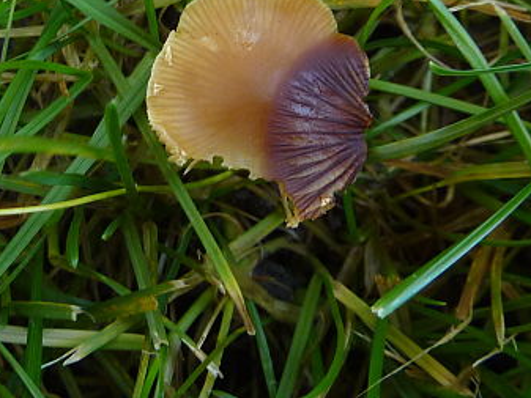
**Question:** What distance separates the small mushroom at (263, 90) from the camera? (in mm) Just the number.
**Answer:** 143

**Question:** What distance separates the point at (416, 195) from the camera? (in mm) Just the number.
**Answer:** 169

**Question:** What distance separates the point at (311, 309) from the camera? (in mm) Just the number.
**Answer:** 162

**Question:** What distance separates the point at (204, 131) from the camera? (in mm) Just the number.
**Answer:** 143

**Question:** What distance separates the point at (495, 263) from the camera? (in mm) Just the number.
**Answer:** 161

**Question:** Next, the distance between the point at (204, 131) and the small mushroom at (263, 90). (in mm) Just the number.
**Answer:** 8

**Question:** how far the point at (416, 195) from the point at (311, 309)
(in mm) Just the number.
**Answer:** 21

